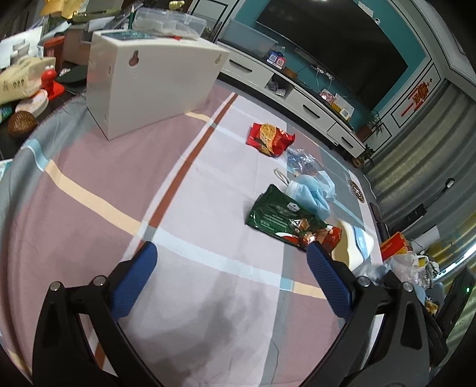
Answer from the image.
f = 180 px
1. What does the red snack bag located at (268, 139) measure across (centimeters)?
7.1 centimeters.
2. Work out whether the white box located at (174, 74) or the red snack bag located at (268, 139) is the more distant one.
The red snack bag.
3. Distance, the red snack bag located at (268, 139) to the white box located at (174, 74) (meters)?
0.192 meters.
